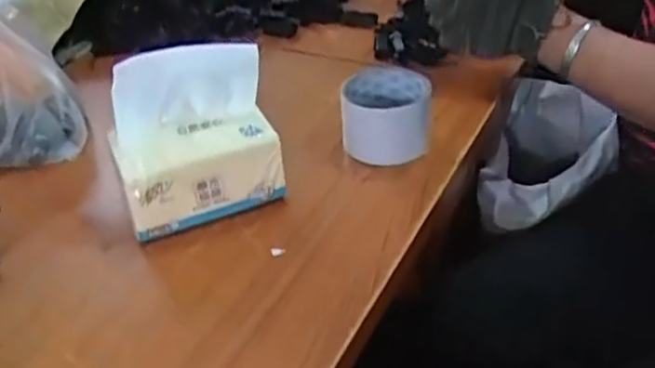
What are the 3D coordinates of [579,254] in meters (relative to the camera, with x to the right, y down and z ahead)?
(0.293, 0.082, 0.774)

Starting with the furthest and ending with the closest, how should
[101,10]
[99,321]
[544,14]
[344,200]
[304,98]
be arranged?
[101,10]
[304,98]
[544,14]
[344,200]
[99,321]

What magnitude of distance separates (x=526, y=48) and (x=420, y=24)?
0.516ft

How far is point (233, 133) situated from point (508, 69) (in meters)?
0.335

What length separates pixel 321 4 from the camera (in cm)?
90.7

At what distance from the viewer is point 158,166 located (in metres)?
0.528

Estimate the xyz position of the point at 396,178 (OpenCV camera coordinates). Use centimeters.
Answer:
(6.3, -0.5, 60.0)

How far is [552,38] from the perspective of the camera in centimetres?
67.2

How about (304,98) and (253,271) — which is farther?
(304,98)

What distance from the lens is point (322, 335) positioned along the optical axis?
0.478 m

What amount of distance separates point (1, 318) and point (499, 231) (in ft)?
1.729

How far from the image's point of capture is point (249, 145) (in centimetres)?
54.4

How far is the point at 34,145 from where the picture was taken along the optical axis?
646 mm

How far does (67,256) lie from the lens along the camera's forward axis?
54.4 centimetres

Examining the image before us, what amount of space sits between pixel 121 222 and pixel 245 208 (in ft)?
0.373

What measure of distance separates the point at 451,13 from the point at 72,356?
1.702 ft

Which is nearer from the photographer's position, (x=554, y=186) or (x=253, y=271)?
(x=253, y=271)

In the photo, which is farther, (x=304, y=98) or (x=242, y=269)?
(x=304, y=98)

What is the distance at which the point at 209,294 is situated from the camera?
503mm

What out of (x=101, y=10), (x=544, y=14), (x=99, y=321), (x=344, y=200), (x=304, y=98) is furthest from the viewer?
(x=101, y=10)

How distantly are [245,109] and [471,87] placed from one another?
311 millimetres

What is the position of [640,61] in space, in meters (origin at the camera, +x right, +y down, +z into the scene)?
(0.290, -0.113, 0.617)

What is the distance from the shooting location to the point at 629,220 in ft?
2.414
